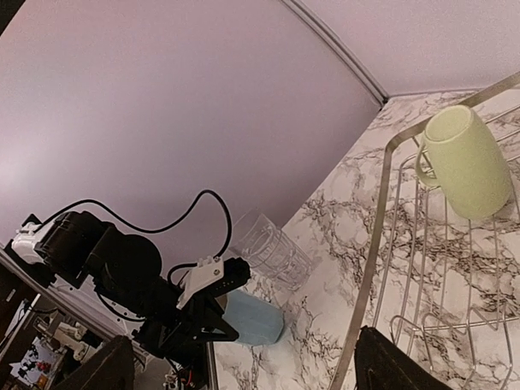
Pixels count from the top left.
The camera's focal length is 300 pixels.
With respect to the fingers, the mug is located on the right.
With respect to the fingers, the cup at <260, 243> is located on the right.
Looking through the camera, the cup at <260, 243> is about 44.4 centimetres away.
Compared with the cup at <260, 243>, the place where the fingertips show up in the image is lower.
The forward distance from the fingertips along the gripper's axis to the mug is 14.4 centimetres.
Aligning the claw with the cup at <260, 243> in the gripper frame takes 3.3 centimetres right and 16.1 centimetres down.
